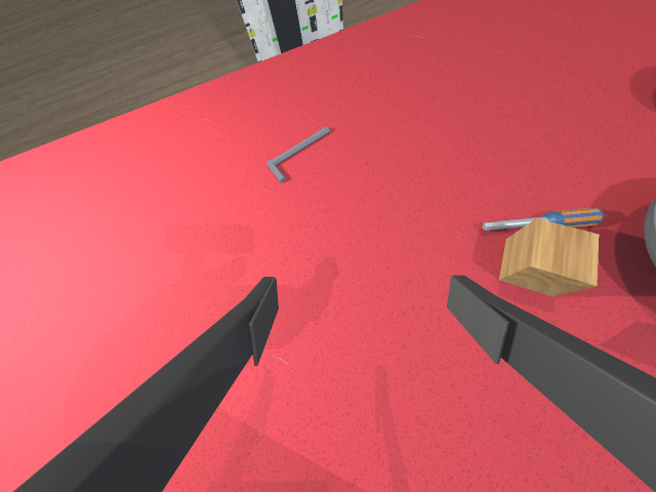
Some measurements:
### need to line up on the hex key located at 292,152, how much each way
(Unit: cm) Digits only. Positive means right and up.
(-5.6, 7.0)

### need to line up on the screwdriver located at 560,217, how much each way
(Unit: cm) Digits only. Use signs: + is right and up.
(18.2, 1.1)

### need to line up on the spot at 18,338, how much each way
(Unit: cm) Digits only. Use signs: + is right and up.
(-31.4, -10.5)

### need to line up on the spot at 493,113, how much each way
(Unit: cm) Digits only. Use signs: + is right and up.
(17.1, 11.2)

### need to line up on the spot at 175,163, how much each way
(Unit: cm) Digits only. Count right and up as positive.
(-20.3, 5.8)

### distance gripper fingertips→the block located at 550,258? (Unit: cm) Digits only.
15.8

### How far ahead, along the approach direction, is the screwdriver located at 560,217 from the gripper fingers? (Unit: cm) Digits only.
11.2

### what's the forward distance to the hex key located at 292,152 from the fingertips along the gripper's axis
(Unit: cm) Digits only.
20.4

